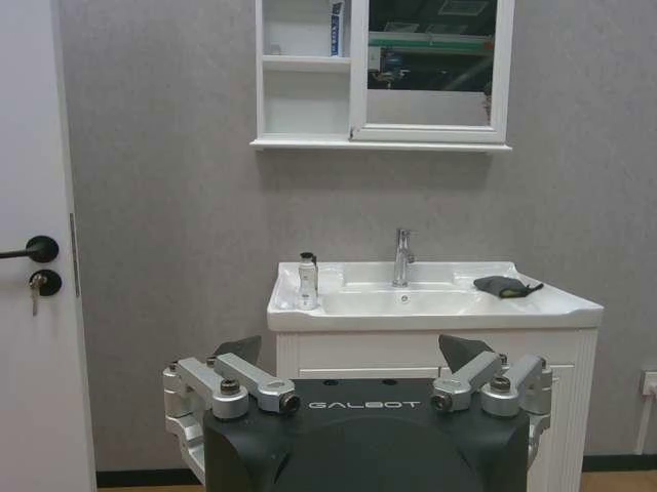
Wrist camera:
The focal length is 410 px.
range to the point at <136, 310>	4.4 feet
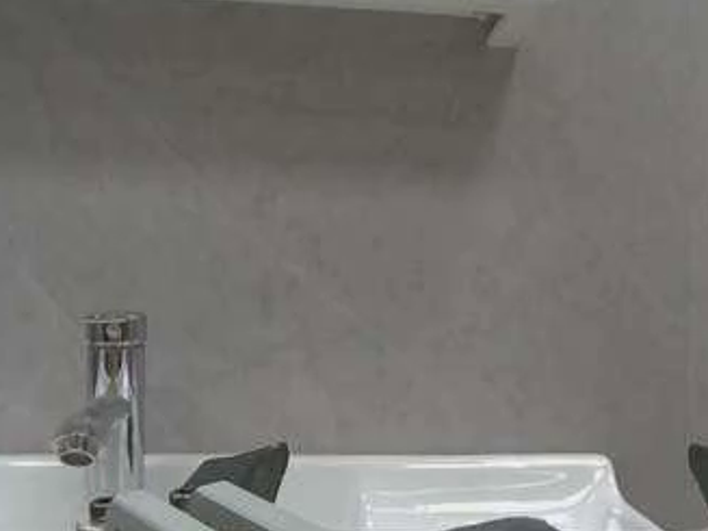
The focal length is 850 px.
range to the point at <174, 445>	2.4 feet
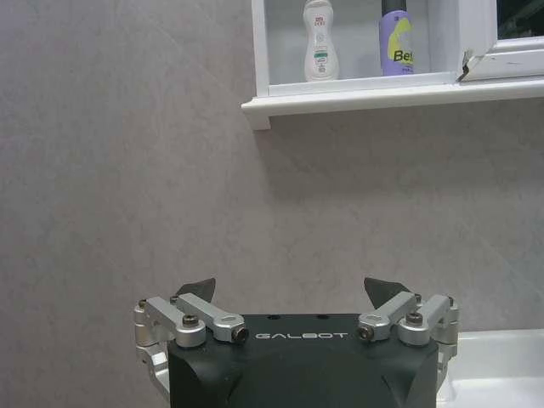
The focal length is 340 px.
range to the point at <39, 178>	1.9 feet
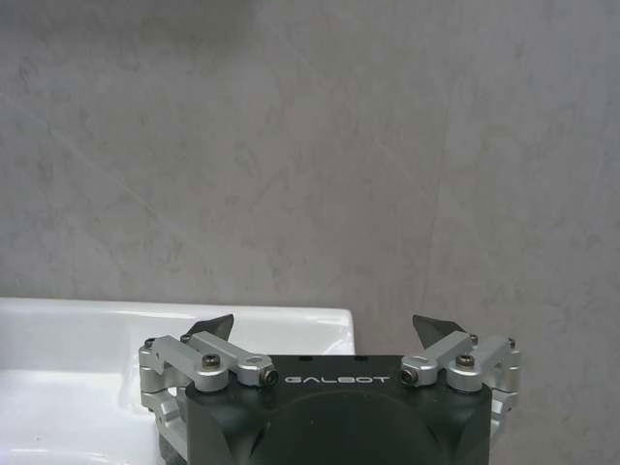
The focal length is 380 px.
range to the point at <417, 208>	1.2 feet
